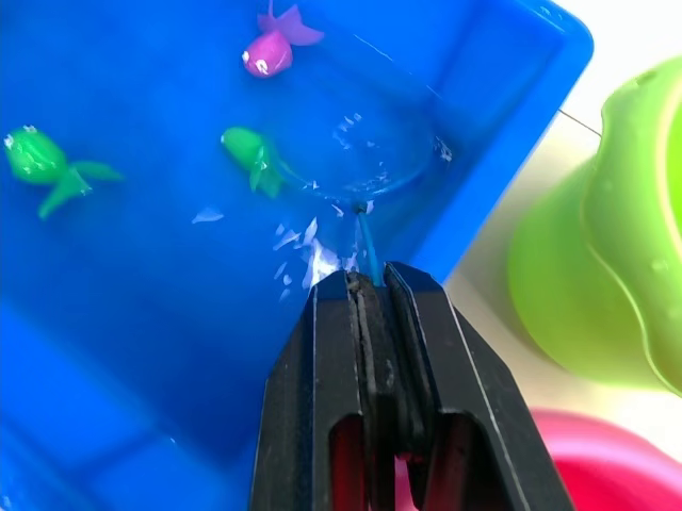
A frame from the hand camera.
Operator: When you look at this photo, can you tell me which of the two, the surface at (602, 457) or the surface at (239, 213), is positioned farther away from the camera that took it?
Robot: the surface at (239, 213)
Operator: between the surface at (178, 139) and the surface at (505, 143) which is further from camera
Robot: the surface at (178, 139)
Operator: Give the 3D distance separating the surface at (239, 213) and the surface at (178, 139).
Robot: 1.7 inches
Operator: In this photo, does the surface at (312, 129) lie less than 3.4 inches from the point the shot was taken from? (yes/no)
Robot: no
